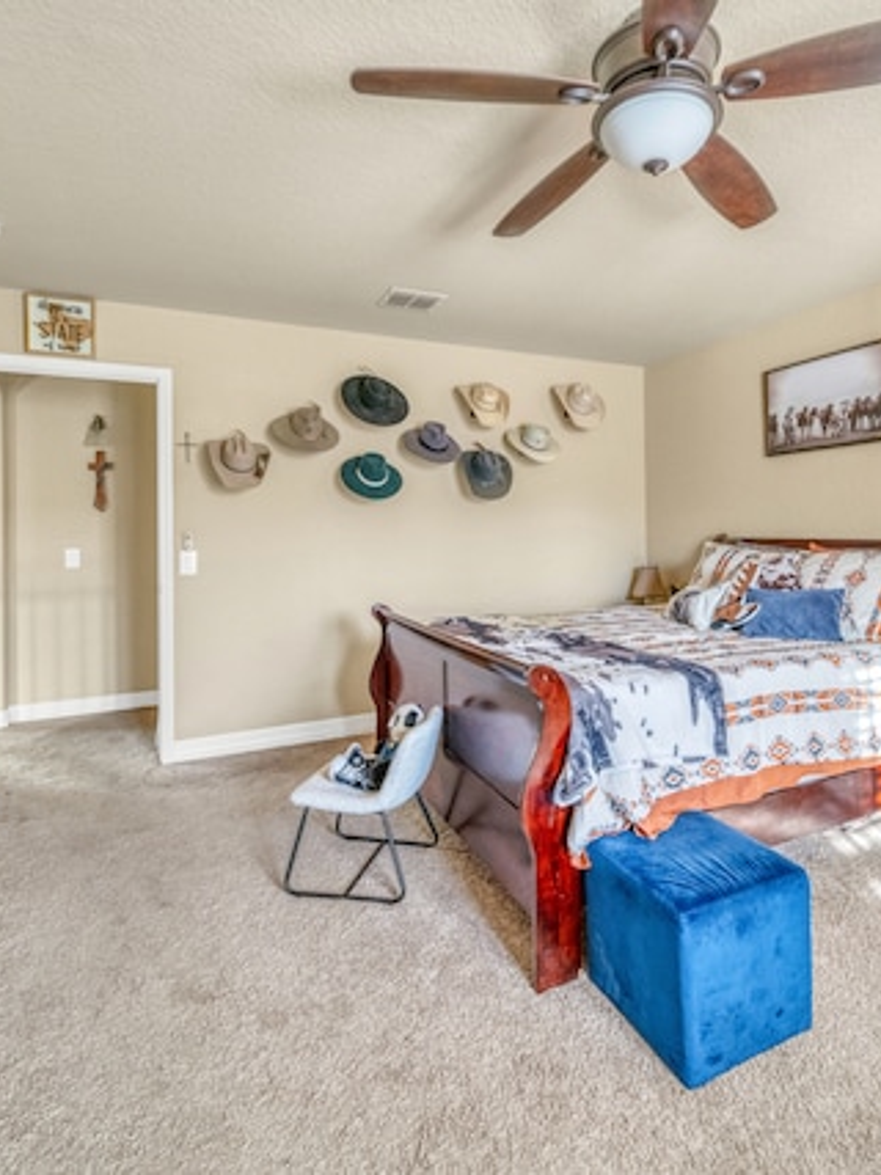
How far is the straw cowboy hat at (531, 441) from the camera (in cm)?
451.6
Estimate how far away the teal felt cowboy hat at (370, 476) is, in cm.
405.1
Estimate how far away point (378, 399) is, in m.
4.00
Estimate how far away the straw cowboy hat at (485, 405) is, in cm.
431.2
